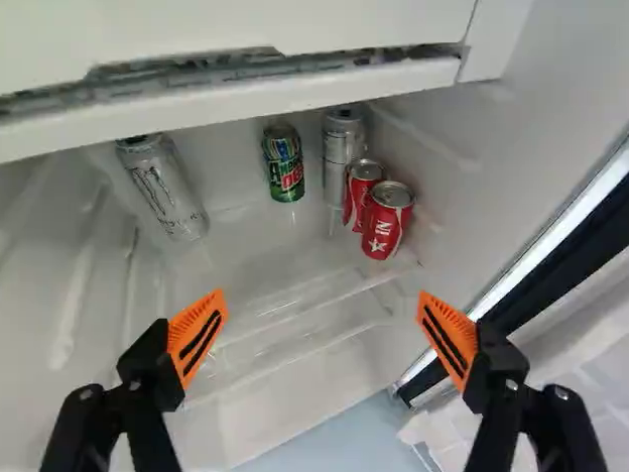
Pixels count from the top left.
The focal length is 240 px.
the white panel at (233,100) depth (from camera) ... 13.2 cm.
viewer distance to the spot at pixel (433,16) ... 13.8 cm.
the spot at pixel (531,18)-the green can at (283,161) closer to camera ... The spot at pixel (531,18).
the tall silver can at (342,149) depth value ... 35.3 cm.
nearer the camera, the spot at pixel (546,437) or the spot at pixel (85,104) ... The spot at pixel (546,437).
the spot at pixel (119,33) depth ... 9.5 cm.
